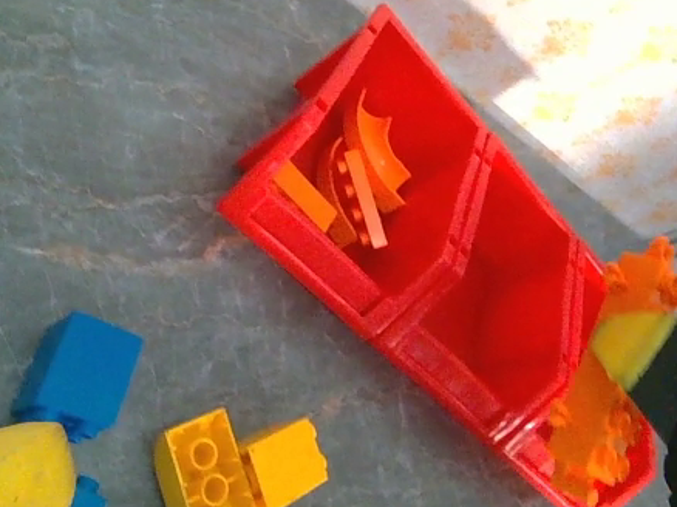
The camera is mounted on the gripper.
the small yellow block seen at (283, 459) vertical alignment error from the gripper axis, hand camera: 152 mm down.
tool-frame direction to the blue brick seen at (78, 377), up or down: Down.
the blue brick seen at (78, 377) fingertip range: 181 mm.
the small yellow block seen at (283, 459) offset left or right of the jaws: 38 mm to the left.
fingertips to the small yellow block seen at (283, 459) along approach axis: 140 mm.
